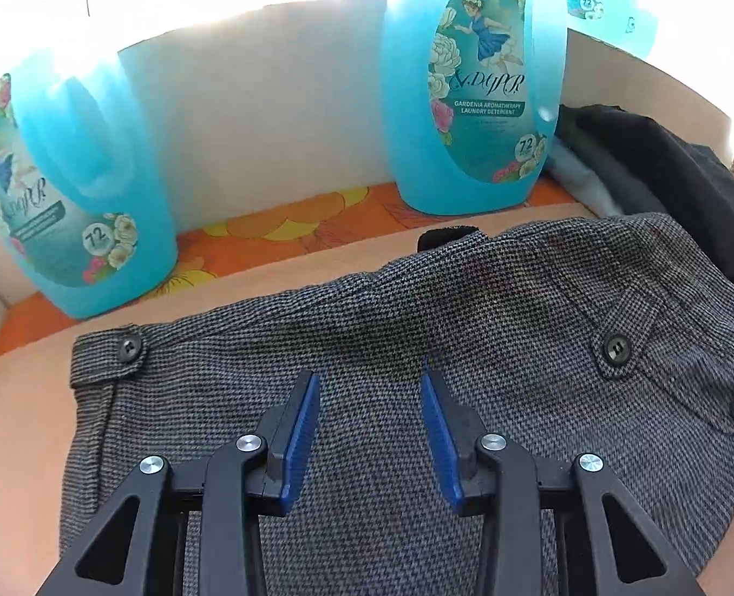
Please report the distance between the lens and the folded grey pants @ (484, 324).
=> 0.158 metres
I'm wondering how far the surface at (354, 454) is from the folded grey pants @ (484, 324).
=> 0.087 metres
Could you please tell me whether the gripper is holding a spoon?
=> No, it isn't.
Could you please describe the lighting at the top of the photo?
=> It is very bright and overexposed along the top edge.
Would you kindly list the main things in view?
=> Gripper fingers, patterned grey garment, blue detergent bottles, dark fabric, orange floral surface.
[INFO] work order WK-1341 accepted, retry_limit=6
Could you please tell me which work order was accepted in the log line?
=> WK-1341
